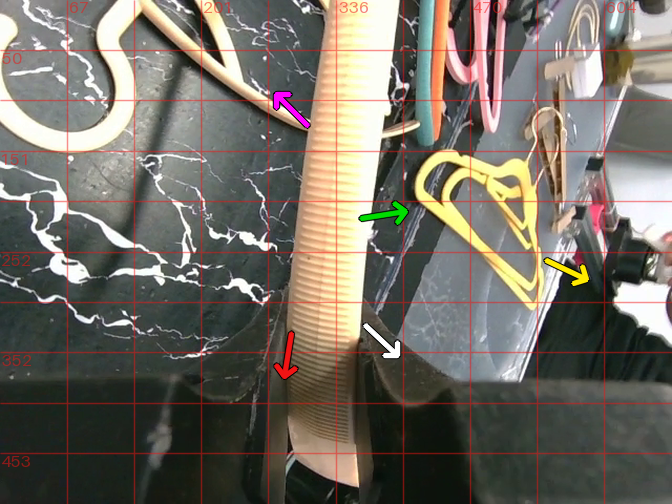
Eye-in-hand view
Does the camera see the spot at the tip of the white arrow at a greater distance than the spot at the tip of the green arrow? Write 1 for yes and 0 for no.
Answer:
0
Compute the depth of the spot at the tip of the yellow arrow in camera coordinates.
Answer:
1.042 m or so.
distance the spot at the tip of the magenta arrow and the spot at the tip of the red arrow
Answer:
Somewhere around 0.224 m.
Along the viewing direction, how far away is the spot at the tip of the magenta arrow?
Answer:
Looks like 0.284 m.
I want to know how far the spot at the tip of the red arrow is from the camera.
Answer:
Roughly 0.115 m from the viewpoint.
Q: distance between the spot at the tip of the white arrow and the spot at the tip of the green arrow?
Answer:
0.335 m or so.
